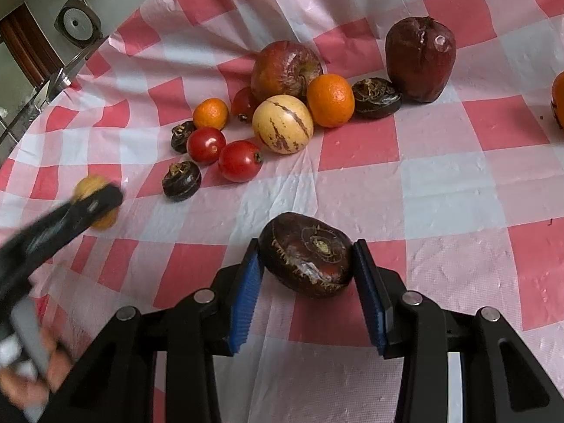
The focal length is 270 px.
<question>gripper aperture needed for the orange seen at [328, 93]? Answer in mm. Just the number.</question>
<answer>35</answer>
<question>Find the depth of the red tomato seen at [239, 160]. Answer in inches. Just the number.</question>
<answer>7.6</answer>
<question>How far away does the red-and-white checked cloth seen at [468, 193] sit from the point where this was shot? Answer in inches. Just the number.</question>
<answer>5.2</answer>
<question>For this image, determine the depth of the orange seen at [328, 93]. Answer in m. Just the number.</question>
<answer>0.186</answer>
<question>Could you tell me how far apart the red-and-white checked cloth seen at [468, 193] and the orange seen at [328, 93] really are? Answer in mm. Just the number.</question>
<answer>117</answer>
